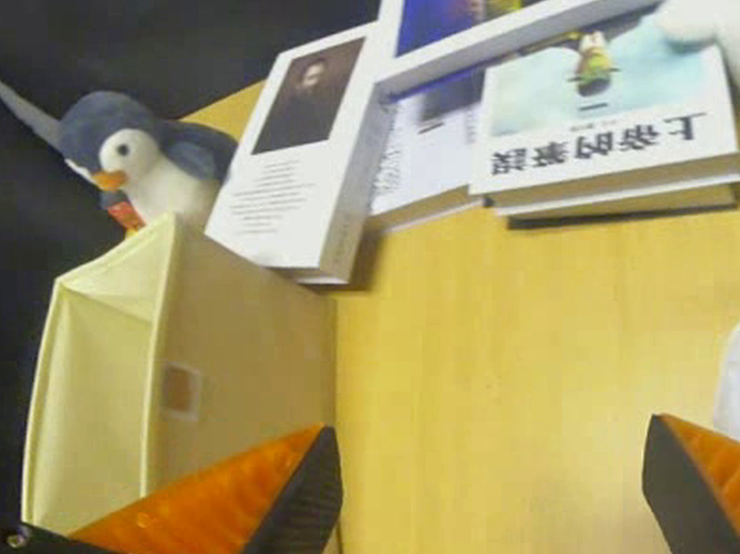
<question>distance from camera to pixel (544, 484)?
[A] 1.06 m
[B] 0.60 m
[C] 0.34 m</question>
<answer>[C]</answer>
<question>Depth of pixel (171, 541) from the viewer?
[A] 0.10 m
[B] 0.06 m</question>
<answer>[A]</answer>
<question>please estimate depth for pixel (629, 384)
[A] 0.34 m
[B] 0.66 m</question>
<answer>[A]</answer>
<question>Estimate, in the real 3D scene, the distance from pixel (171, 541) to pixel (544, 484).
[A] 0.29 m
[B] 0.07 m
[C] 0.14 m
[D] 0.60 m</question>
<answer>[A]</answer>
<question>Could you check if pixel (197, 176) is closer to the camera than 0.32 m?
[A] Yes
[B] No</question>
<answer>[B]</answer>
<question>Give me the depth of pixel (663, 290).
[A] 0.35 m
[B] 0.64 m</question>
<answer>[A]</answer>
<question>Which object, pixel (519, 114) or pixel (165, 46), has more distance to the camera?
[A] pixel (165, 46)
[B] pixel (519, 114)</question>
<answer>[A]</answer>
